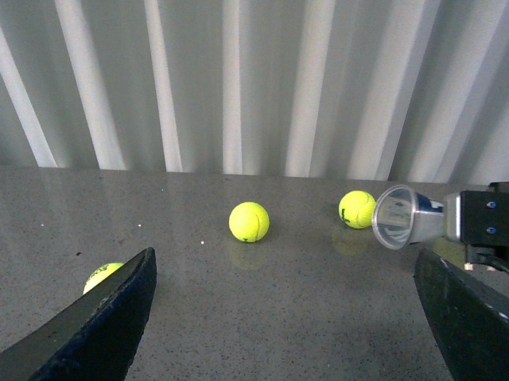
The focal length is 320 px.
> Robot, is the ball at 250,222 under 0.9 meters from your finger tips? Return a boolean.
True
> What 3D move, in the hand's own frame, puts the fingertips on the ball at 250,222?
Left: 0.015 meters, down: 0.223 meters, forward: 0.340 meters
